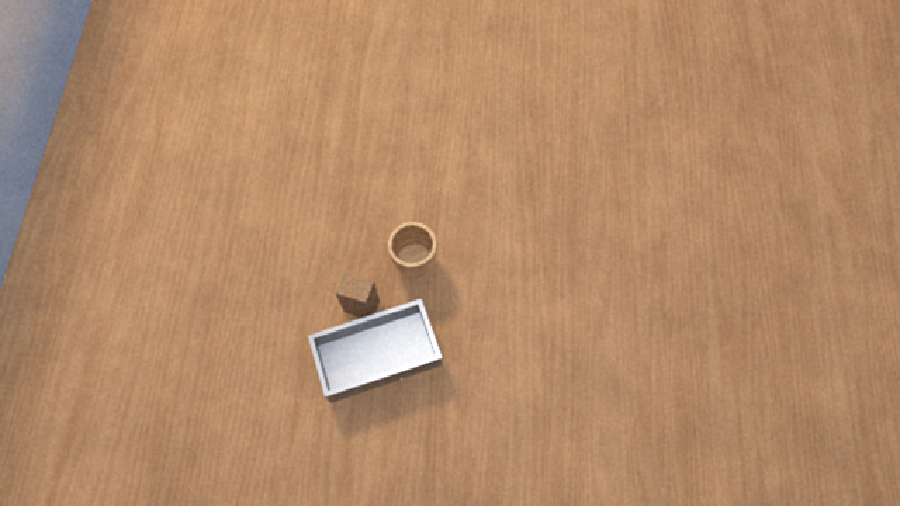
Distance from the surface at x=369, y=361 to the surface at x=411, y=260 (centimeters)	12.4
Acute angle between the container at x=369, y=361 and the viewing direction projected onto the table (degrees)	72
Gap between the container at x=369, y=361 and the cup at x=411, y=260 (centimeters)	3.2
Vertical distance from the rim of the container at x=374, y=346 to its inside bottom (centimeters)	3.1
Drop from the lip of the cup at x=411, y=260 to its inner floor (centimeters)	4.4
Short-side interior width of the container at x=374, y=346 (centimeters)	5.9
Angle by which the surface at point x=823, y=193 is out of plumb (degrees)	90
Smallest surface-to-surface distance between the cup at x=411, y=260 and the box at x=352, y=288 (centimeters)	3.4
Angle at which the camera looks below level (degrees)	68
